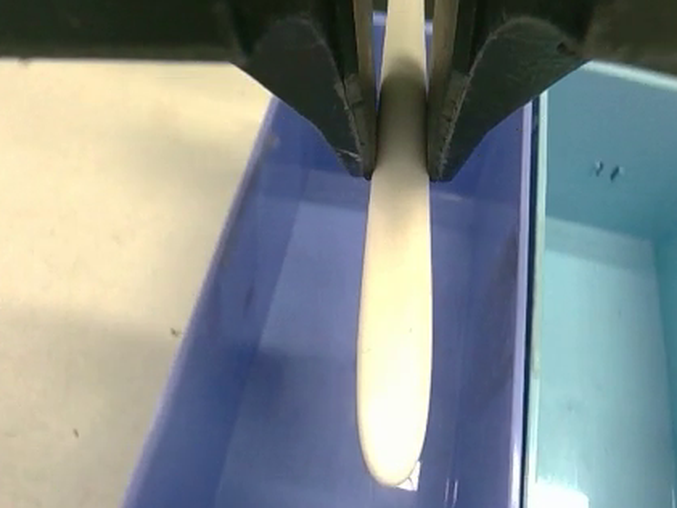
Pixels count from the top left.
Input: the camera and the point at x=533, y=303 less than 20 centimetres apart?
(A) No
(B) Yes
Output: (B)
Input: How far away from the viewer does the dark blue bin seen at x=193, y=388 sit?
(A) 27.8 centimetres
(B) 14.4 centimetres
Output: (B)
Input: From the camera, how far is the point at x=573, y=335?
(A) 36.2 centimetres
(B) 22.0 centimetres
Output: (B)
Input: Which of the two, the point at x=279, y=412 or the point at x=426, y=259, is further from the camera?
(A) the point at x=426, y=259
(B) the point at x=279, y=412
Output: (B)
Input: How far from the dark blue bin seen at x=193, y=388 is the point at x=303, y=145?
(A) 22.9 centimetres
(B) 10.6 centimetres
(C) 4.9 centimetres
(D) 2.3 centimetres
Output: (B)
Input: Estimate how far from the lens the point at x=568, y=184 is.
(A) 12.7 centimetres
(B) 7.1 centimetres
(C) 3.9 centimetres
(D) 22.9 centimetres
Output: (D)
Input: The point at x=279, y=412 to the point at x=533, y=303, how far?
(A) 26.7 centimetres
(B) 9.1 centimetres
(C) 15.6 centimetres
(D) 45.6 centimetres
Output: (B)
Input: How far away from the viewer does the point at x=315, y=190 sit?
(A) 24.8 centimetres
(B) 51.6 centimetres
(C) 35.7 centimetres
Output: (A)
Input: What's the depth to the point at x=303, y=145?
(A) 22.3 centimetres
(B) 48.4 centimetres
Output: (A)
